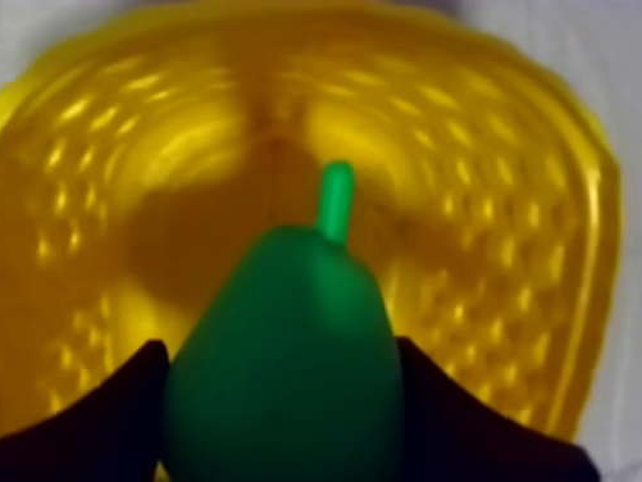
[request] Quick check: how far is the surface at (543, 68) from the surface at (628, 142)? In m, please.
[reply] The distance is about 0.070 m.
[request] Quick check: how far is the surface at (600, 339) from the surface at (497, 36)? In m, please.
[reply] The distance is about 0.178 m.
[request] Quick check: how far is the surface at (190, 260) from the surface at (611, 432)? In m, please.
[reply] The distance is about 0.290 m.
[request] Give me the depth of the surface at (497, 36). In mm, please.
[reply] That's 210 mm.
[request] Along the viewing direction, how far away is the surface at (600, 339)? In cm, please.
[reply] 25.4 cm.
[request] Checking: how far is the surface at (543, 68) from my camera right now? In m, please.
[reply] The camera is 0.217 m from the surface at (543, 68).
